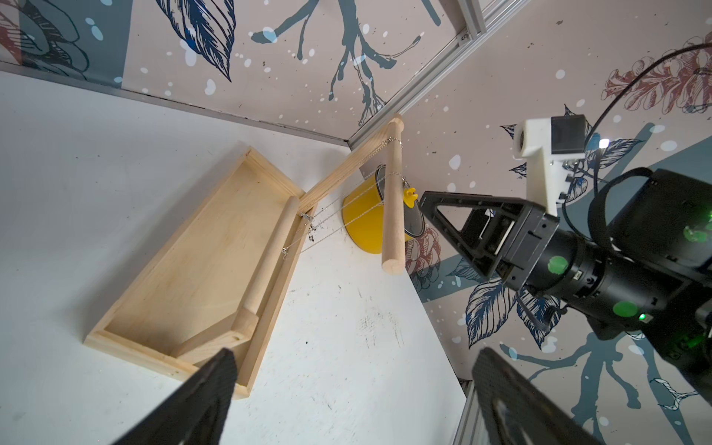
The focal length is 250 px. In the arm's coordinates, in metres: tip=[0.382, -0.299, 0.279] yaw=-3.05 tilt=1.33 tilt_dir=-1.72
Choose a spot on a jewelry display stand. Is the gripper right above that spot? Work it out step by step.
Jewelry display stand: at (201, 269)
Where the gripper would land: (155, 425)
Error right in the picture ≈ -0.021 m (measured parallel to the ground, though from here the point appears right of the landing spot)
Error up in the picture ≈ 0.144 m
Picture right, in the arm's axes = (cos(yaw), sin(yaw)) = (cos(-3.05), sin(-3.05)) = (-0.996, -0.091)
Picture up, in the arm's axes = (-sin(yaw), cos(yaw)) = (0.091, -0.996)
Move = error right * picture right + error up * picture up = -0.021 * (-0.996, -0.091) + 0.144 * (0.091, -0.996) = (0.034, -0.142) m
Goal = tip + move = (0.382, -0.299) + (0.034, -0.142) = (0.416, -0.441) m
Distance to move = sqrt(0.034^2 + (-0.142)^2) = 0.146 m
Lined up (within 0.02 m)? 0.146 >= 0.02, so no
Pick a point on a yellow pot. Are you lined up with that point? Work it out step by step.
Yellow pot: at (362, 219)
Where the gripper would land: (155, 425)
Error right in the picture ≈ 0.212 m
Error up in the picture ≈ 0.336 m
Picture right, in the arm's axes = (cos(yaw), sin(yaw)) = (cos(-3.05), sin(-3.05)) = (-0.996, -0.091)
Picture up, in the arm's axes = (-sin(yaw), cos(yaw)) = (0.091, -0.996)
Move = error right * picture right + error up * picture up = 0.212 * (-0.996, -0.091) + 0.336 * (0.091, -0.996) = (-0.181, -0.354) m
Goal = tip + move = (0.382, -0.299) + (-0.181, -0.354) = (0.201, -0.653) m
Distance to move = sqrt((-0.181)^2 + (-0.354)^2) = 0.398 m
Lined up (within 0.02 m)? 0.398 >= 0.02, so no
